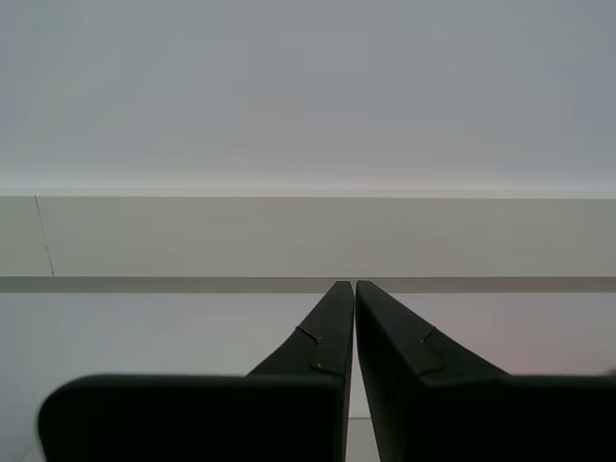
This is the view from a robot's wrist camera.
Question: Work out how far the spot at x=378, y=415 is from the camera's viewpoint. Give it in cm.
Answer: 7.9

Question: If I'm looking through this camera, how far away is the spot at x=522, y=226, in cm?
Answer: 51.5

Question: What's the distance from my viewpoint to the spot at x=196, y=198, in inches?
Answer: 19.5

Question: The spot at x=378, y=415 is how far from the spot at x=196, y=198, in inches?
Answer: 18.0

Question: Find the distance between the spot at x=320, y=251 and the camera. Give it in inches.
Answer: 20.7

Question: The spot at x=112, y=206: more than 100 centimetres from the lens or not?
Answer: Nope

